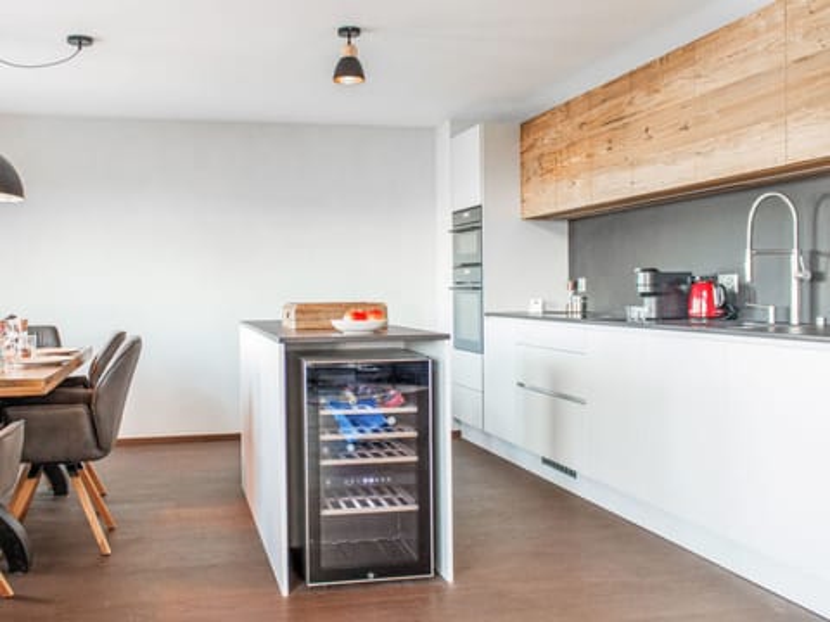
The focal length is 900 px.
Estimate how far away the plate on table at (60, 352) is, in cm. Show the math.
Edge pixels: (35, 352), (80, 351)
Actual span ≈ 24.1 cm
Span in the image = √((80 − 35)² + (352 − 351)²) = 45 px
Depth = focal length × actual span / span in the image = 900 × 24.1 / 45 = 482.0 cm
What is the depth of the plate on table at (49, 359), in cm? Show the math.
Edge pixels: (18, 360), (71, 358)
Actual span ≈ 24.6 cm
Span in the image = √((71 − 18)² + (360 − 358)²) = 53 px
Depth = focal length × actual span / span in the image = 900 × 24.6 / 53 = 417.7 cm
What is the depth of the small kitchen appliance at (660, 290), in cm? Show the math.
Edge pixels: (635, 279), (693, 279)
Actual span ≈ 28.0 cm
Span in the image = 693 − 635 = 58 px
Depth = focal length × actual span / span in the image = 900 × 28.0 / 58 = 434.5 cm
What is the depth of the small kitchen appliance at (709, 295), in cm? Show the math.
Edge pixels: (706, 277), (706, 320)
Actual span ≈ 20.1 cm
Span in the image = 320 − 277 = 43 px
Depth = focal length × actual span / span in the image = 900 × 20.1 / 43 = 420.7 cm
